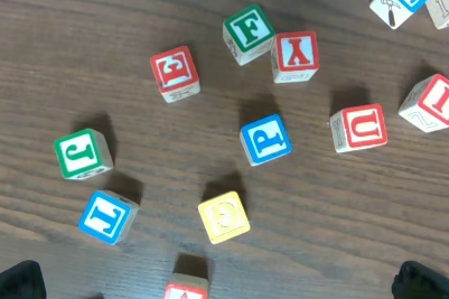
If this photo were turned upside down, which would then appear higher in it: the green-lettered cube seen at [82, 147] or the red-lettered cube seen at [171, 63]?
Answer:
the green-lettered cube
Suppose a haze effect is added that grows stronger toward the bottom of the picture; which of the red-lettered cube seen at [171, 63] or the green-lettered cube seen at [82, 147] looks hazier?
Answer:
the green-lettered cube
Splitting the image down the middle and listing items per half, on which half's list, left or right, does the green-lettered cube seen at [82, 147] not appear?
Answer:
right
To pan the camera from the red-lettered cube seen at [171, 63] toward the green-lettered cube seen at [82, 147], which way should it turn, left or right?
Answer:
left
